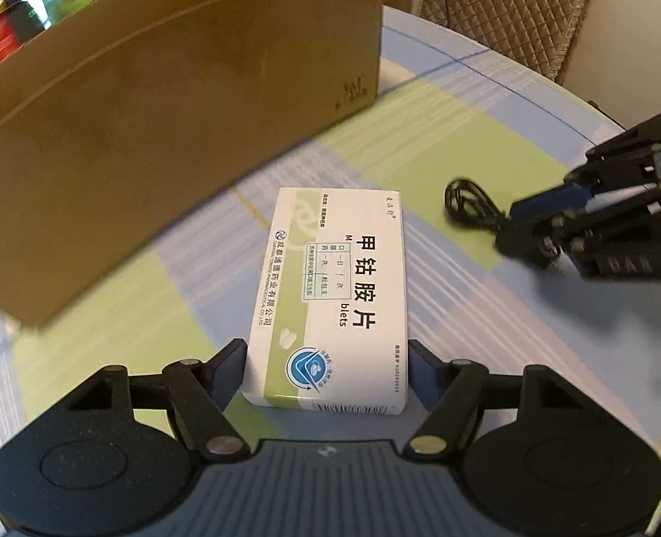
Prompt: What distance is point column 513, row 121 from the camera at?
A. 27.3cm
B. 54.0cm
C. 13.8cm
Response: A

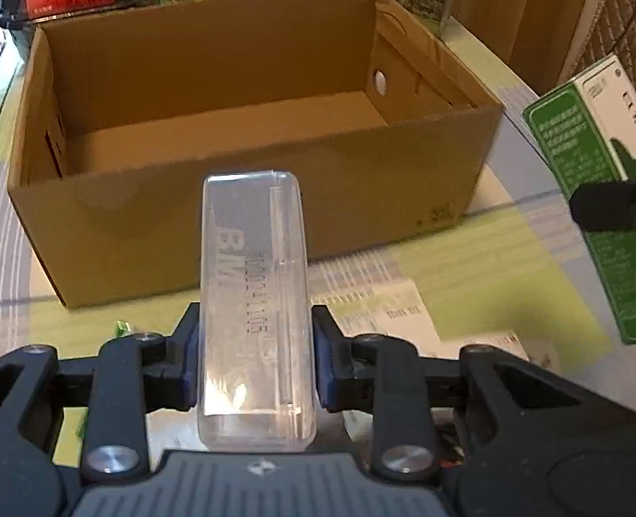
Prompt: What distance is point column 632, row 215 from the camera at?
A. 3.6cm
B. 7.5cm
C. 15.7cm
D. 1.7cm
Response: C

